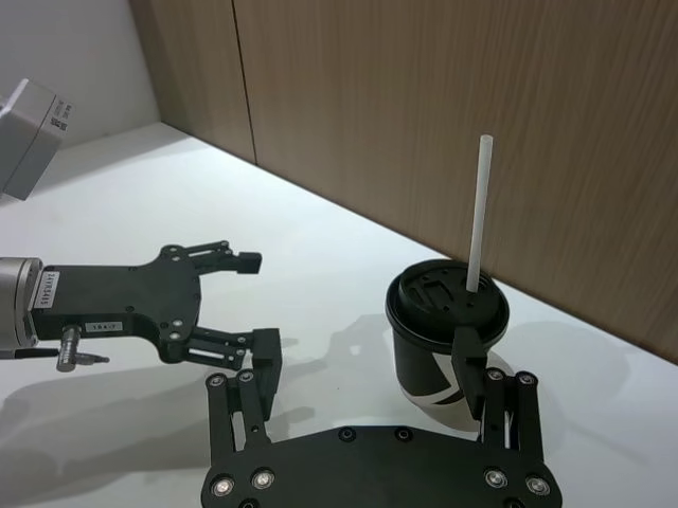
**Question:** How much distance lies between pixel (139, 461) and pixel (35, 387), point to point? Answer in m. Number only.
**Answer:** 0.135

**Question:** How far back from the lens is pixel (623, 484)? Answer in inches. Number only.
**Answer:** 11.7

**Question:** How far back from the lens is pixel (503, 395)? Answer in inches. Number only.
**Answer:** 5.7

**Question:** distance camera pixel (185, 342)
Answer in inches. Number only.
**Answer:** 10.5

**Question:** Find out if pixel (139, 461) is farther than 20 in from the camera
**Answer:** no

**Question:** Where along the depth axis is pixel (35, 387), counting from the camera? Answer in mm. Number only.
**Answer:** 368

